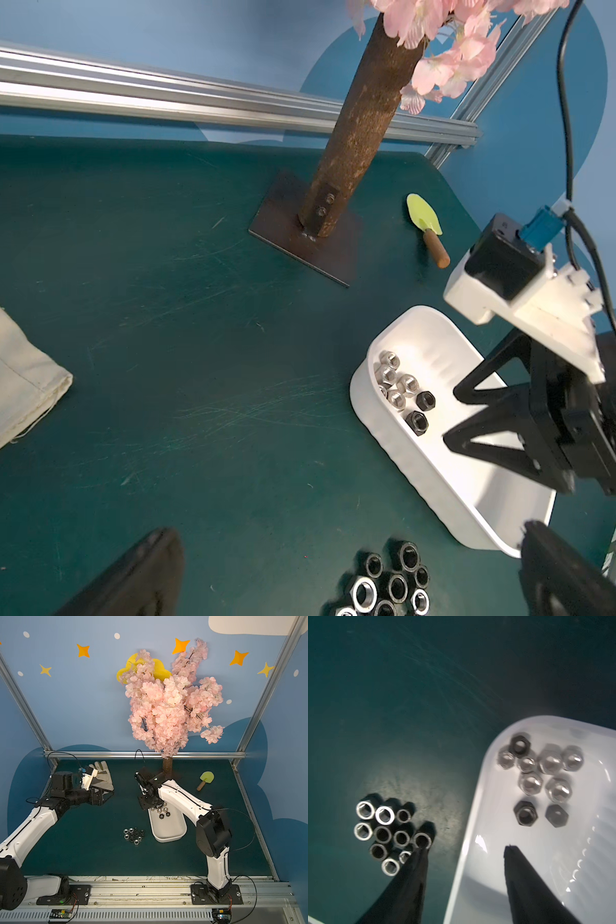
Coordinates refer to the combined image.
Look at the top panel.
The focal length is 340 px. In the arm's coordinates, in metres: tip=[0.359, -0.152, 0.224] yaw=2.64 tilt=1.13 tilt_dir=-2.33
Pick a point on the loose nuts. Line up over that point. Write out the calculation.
Loose nuts: pixel (391, 583)
Going straight down, the gripper lands at: (215, 560)
Error right in the picture ≈ 0.146 m
Error up in the picture ≈ -0.014 m
Picture right, in the arm's axes = (cos(yaw), sin(yaw)) = (cos(2.64), sin(2.64)) = (-0.877, 0.481)
Picture up, in the arm's axes = (-sin(yaw), cos(yaw)) = (-0.481, -0.877)
Move = error right × picture right + error up × picture up = 0.146 × (-0.877, 0.481) + (-0.014) × (-0.481, -0.877) = (-0.121, 0.083) m
New position = tip + move = (0.359, -0.152) + (-0.121, 0.083) = (0.238, -0.069) m
Length of the move = √((-0.121)² + 0.083²) = 0.147 m
Lined up before the move (within 0.02 m)? 0.147 ≥ 0.02, so no
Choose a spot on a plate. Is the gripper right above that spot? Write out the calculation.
Plate: pixel (285, 212)
Going straight down, the gripper lands at: (215, 560)
Error right in the picture ≈ 0.010 m
Error up in the picture ≈ 0.344 m
Picture right, in the arm's axes = (cos(yaw), sin(yaw)) = (cos(2.64), sin(2.64)) = (-0.877, 0.481)
Picture up, in the arm's axes = (-sin(yaw), cos(yaw)) = (-0.481, -0.877)
Move = error right × picture right + error up × picture up = 0.010 × (-0.877, 0.481) + 0.344 × (-0.481, -0.877) = (-0.174, -0.297) m
New position = tip + move = (0.359, -0.152) + (-0.174, -0.297) = (0.185, -0.449) m
Length of the move = √((-0.174)² + (-0.297)²) = 0.344 m
Lined up (within 0.02 m)? 0.344 ≥ 0.02, so no
